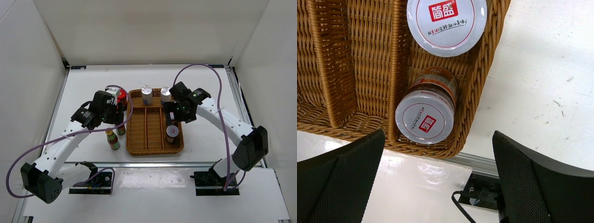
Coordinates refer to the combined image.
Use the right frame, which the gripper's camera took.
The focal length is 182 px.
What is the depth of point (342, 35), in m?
0.231
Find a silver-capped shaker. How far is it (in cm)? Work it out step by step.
Position in the image: (425, 118)
Opposite edges: (408, 91), (453, 120)
Span in pixels = √((453 − 408)² + (120 − 91)²) = 54 px
True span ≈ 5.6 cm
Depth = focal length × true span / span in pixels = 182 × 5.6 / 54 = 18.9 cm
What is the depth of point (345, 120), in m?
0.285
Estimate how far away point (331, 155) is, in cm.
9.3
